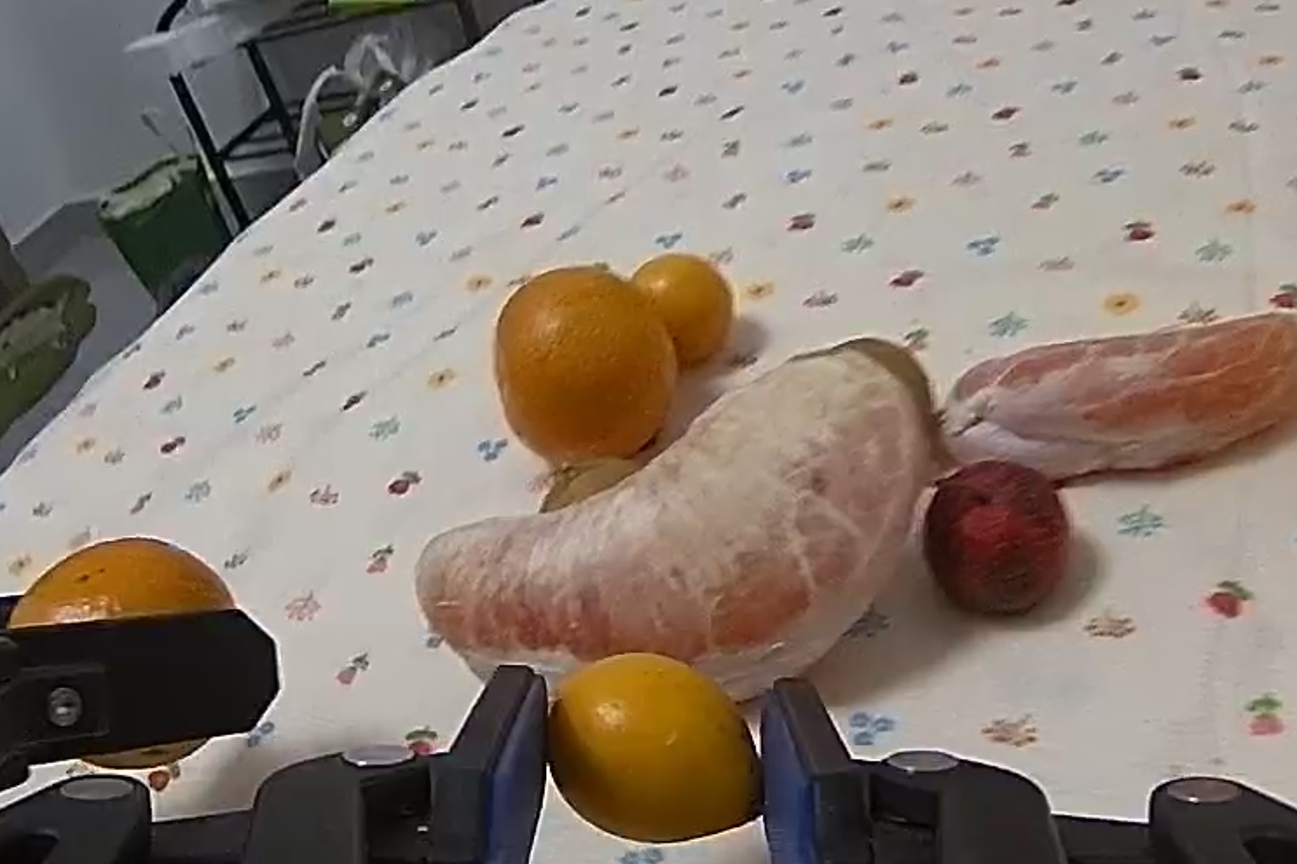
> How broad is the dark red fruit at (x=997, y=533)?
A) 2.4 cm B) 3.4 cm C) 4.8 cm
A) 2.4 cm
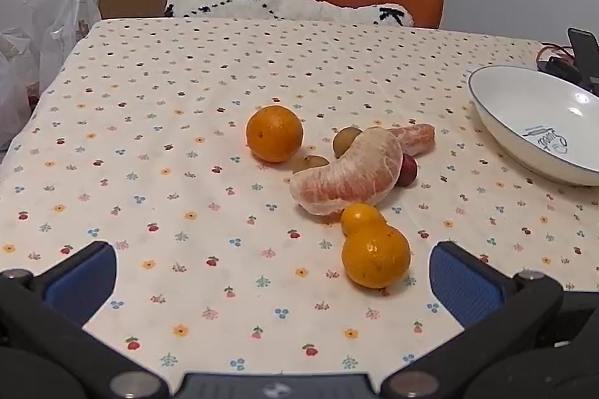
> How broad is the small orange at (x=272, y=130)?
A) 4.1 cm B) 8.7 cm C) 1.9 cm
A) 4.1 cm
